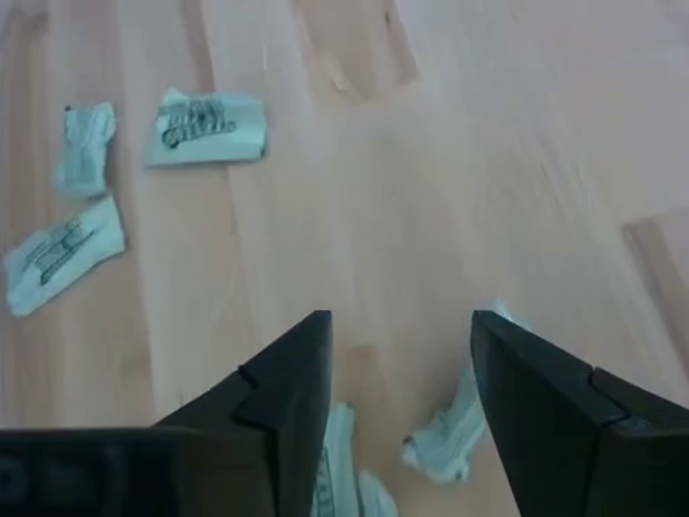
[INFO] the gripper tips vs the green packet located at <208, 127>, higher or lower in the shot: lower
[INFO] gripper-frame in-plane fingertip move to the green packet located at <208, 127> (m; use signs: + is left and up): +0.078, +0.037
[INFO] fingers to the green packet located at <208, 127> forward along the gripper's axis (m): 0.108
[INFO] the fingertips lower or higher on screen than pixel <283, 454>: higher
